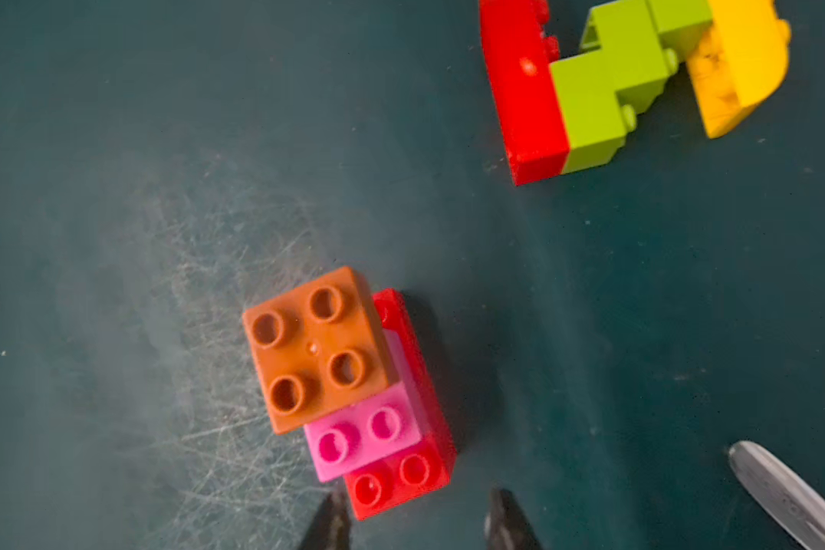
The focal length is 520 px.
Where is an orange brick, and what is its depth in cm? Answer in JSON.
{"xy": [318, 346], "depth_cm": 13.5}
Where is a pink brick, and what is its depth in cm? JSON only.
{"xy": [364, 433], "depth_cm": 14.5}
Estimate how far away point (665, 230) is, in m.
0.201
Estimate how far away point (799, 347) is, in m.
0.187
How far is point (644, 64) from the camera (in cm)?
18.2
